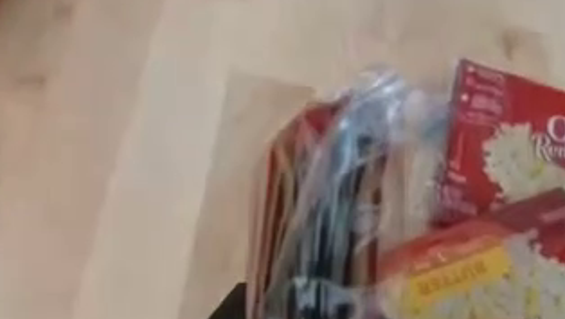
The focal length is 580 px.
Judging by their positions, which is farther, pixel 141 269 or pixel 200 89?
pixel 200 89

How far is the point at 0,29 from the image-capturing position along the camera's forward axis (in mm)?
311

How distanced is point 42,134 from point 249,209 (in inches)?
4.37

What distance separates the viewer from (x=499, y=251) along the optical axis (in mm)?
284

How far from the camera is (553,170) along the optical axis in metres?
0.319

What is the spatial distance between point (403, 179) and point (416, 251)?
49 mm

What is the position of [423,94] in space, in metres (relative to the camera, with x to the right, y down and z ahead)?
(0.079, -0.036, 0.343)

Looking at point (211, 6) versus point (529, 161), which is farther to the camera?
point (211, 6)

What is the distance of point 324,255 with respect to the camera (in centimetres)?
6.8

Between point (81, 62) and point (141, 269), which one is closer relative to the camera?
point (141, 269)

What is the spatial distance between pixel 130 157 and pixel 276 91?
88 millimetres

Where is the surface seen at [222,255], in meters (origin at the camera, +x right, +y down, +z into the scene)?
(-0.029, 0.046, 0.274)

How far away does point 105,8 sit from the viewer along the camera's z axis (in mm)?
331

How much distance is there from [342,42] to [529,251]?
0.506 ft

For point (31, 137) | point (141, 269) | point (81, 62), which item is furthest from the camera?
point (81, 62)

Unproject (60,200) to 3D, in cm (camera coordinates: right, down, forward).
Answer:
(-10.7, 2.0, 27.2)

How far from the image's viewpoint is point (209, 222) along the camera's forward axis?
281mm

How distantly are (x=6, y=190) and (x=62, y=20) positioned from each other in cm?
10.5

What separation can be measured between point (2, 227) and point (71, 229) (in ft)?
0.103

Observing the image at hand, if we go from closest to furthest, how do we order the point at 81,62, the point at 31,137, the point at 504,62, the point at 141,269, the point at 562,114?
1. the point at 141,269
2. the point at 31,137
3. the point at 81,62
4. the point at 562,114
5. the point at 504,62

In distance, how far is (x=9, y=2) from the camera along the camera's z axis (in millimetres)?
321

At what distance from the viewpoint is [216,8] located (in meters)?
0.345

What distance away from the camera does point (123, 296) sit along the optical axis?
0.256m
